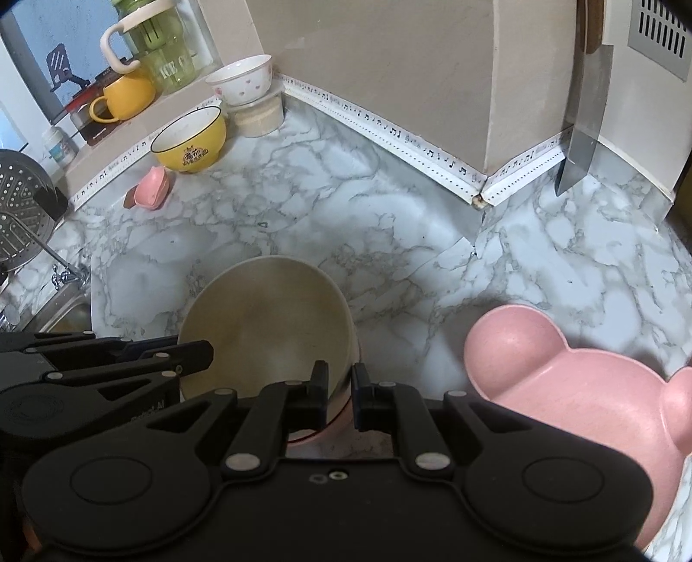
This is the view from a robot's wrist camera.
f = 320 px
Question: Guess how far pixel 162,291 is from the lens.
Answer: It's 0.346 m away.

Question: Where along the depth axis is pixel 213,102, counting from the camera?
Answer: Estimated at 0.481 m.

Question: Determine the distance from pixel 342,438 to pixel 162,291.
Answer: approx 0.269 m

